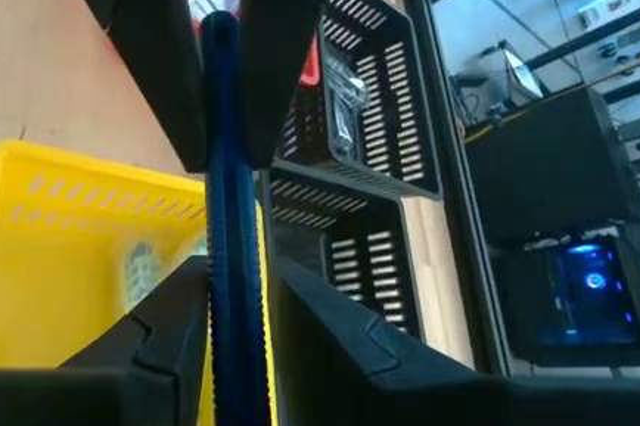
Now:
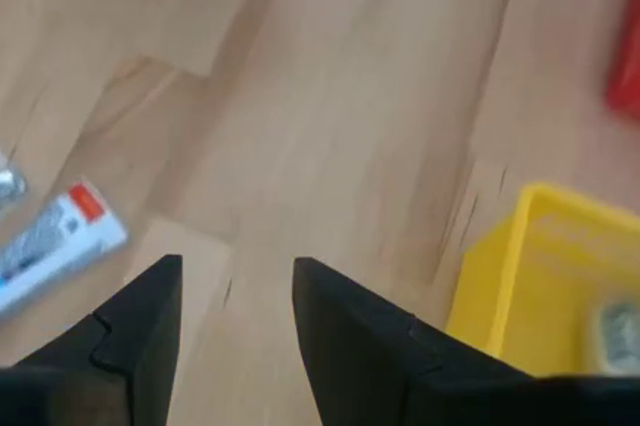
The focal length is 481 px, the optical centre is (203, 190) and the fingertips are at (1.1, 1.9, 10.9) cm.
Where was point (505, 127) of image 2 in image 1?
[15, 78]
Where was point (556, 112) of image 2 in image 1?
[66, 58]
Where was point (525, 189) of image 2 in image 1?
out of view
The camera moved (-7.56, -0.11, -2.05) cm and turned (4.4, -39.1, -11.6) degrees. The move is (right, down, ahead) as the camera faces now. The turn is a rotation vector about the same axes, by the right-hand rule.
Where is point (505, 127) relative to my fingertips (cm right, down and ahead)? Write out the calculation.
In image 1: (15, 78)
Lens distortion: small
With the camera's turn undone = (15, 78) rotated by (-4.4, 39.1, 11.6) degrees = (378, 118)
Parallax in x = 378 - 505 = -127 px
Pixels from centre = 378 - 203 = 175 px
Depth = (focal length × move right - pixels from centre × move ahead) / parallax = (481 × (-7.56) - 175 × (-2.05)) / (-127) = (-3636.36 - (-358.75)) / (-127) = -3277.61 / (-127) = 25.8 cm
Right of the camera ≈ 16.4 cm
Down from the camera ≈ -3.4 cm
From the fingertips = (right, down, depth) - fingertips = (16.4, -3.4, 25.8) - (1.1, 1.9, 10.9) = (15.3, -5.3, 14.9) cm
Between the fingers? no
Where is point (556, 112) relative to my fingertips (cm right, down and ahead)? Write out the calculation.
In image 1: (66, 58)
Lens distortion: small
With the camera's turn undone = (66, 58) rotated by (-4.4, 39.1, 11.6) degrees = (435, 101)
Parallax in x = 435 - 556 = -121 px
Pixels from centre = 435 - 203 = 232 px
Depth = (focal length × move right - pixels from centre × move ahead) / parallax = (481 × (-7.56) - 232 × (-2.05)) / (-121) = (-3636.36 - (-475.6)) / (-121) = -3160.76 / (-121) = 26.1 cm
Right of the camera ≈ 19.4 cm
Down from the camera ≈ -4.3 cm
From the fingertips = (right, down, depth) - fingertips = (19.4, -4.3, 26.1) - (1.1, 1.9, 10.9) = (18.3, -6.2, 15.2) cm
Between the fingers? no
